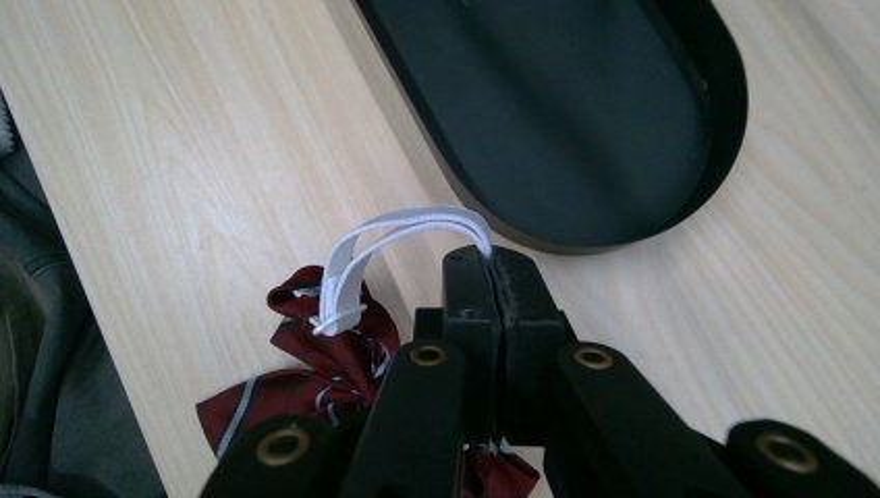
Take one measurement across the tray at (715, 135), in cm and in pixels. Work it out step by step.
Physical size ≈ 15.9 cm
Edge pixels: (424, 126), (744, 126)
Apparent size = 744 - 424 = 320 px
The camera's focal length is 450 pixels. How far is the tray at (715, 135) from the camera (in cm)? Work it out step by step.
Depth = focal length * physical size / apparent size = 450 * 15.9 / 320 = 22.4 cm
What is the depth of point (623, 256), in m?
0.234
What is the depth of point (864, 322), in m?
0.228
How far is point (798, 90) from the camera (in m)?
0.248
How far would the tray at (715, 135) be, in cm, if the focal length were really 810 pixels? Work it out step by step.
Depth = focal length * physical size / apparent size = 810 * 15.9 / 320 = 40.2 cm
